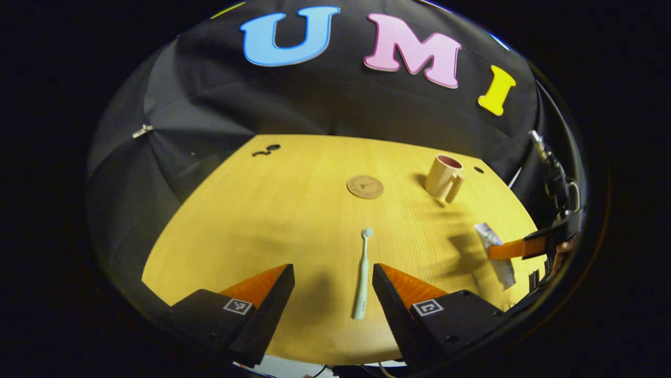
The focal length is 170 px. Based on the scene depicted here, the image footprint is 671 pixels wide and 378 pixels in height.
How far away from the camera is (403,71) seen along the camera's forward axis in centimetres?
37.4

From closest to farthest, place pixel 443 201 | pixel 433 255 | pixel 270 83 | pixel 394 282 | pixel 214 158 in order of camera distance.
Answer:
pixel 394 282, pixel 433 255, pixel 443 201, pixel 270 83, pixel 214 158

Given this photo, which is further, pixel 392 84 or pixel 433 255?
pixel 392 84

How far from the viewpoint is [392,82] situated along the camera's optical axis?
41.2 centimetres

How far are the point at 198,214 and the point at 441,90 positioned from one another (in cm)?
83.6

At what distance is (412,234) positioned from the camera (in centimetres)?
28.5

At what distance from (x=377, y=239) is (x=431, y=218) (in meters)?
0.145

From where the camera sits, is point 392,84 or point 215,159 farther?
point 215,159

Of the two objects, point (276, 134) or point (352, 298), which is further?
point (276, 134)

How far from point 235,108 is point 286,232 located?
0.551 m

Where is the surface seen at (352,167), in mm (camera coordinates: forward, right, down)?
(464, 49, -81)

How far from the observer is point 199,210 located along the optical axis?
0.947 ft

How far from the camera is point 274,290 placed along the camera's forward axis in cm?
9.0

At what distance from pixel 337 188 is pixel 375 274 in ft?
0.912

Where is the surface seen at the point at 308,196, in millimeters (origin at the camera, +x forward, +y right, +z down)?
(360, -57, 8)

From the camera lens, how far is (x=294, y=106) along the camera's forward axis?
50.4 cm

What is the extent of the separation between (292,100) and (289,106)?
1.23 inches

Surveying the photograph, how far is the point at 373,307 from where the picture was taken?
174mm

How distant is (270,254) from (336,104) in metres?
0.532

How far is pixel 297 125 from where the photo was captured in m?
0.572

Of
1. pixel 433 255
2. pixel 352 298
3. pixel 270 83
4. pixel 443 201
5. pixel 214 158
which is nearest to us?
pixel 352 298

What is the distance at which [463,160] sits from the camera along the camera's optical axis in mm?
556

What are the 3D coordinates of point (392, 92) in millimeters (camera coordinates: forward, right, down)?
(444, 191, -378)
